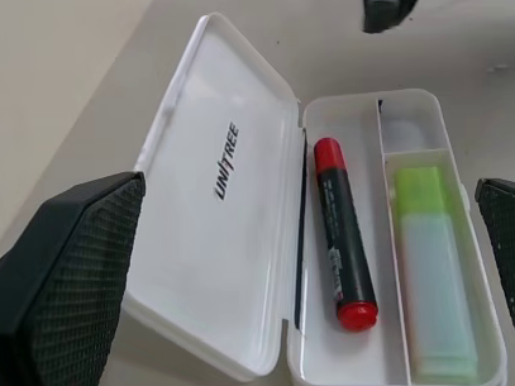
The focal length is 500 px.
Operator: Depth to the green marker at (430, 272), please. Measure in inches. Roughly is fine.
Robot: I'd say 9 in.
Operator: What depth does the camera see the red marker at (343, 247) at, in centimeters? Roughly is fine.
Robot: Roughly 24 cm.
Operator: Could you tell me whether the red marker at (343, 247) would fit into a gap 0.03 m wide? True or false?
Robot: True.
